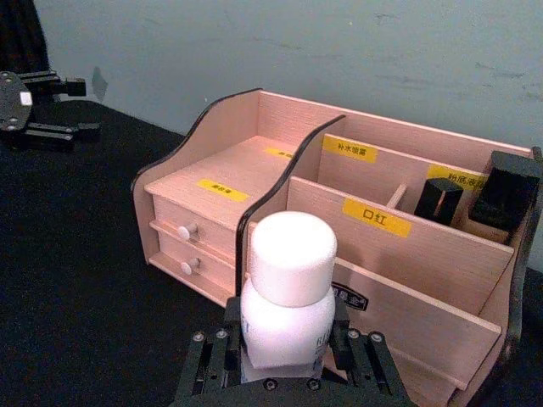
(1) From the viewpoint of this shot, is the point at (x=319, y=386) under 63 millimetres away? (Y/N)
Solution: N
(2) Which has the larger distance to the camera, the point at (x=33, y=154) or the point at (x=405, y=58)?
Solution: The point at (x=33, y=154)
(3) Measure how far the point at (x=157, y=98) and the point at (x=383, y=321) are from each other. Answer in mm. A rough figure will do. Spell it out.
Solution: Five hundred eighty-four millimetres
